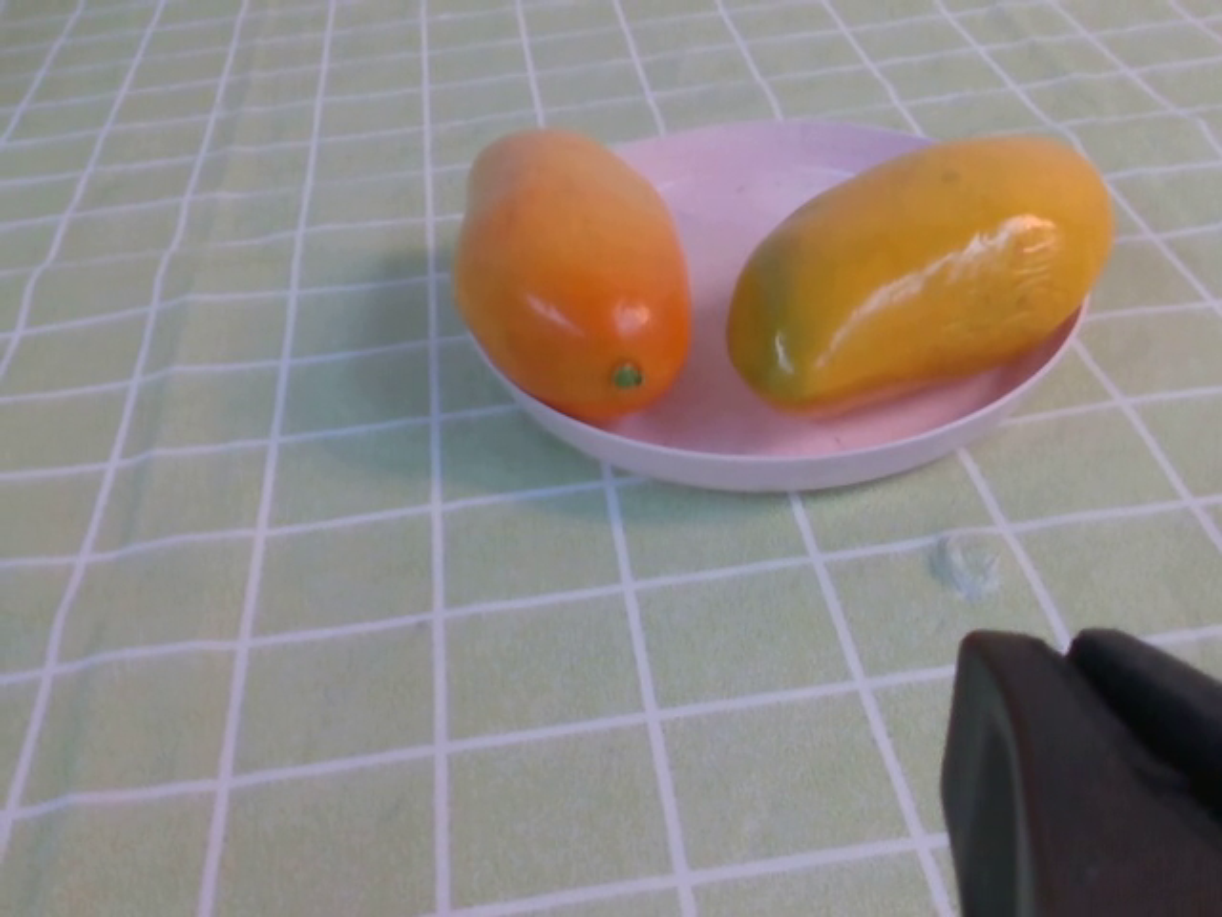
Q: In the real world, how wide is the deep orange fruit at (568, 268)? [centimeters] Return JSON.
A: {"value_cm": 6}
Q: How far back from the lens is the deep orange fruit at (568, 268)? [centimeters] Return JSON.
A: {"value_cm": 29}
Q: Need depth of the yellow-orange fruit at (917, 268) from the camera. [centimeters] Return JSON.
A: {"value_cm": 28}
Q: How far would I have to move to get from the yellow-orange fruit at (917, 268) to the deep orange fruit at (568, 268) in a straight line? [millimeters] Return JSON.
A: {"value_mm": 85}
